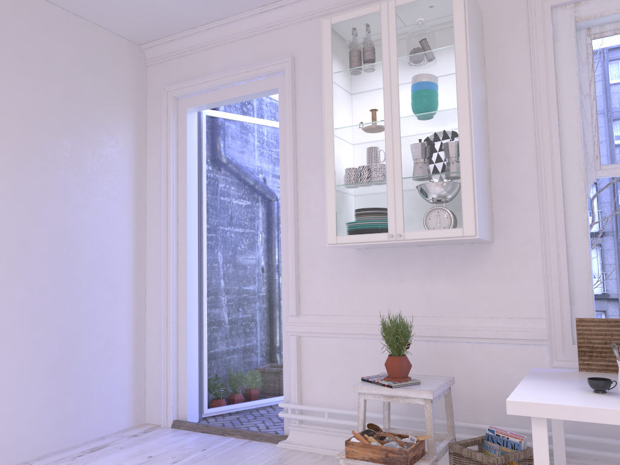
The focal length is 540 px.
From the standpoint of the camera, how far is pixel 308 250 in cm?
347

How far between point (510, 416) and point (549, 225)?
40.3 inches

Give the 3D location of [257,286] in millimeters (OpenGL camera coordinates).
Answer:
(-437, -447, -4480)

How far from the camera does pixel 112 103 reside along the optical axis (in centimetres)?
398

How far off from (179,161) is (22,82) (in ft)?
3.85

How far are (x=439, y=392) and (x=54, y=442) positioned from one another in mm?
2462

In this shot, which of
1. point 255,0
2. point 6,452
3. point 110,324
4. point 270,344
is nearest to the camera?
point 6,452

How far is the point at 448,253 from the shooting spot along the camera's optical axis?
9.95 feet

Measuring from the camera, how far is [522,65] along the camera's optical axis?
2.90 m

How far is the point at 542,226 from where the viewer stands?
2.79 meters

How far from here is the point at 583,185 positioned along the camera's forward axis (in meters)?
2.75

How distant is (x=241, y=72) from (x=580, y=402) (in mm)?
2970

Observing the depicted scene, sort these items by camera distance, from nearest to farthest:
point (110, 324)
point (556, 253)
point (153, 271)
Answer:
point (556, 253) < point (110, 324) < point (153, 271)

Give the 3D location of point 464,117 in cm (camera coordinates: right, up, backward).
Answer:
(76, 56, -264)

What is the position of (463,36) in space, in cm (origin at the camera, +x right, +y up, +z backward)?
(76, 97, -267)

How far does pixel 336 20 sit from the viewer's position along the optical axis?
9.93ft

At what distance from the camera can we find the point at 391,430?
289cm

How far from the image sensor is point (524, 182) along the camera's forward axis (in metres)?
2.86

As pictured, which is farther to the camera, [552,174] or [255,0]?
[255,0]

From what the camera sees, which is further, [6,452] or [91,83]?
[91,83]

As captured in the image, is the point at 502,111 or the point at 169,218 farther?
the point at 169,218

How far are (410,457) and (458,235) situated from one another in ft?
3.42

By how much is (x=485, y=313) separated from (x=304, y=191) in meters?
1.36
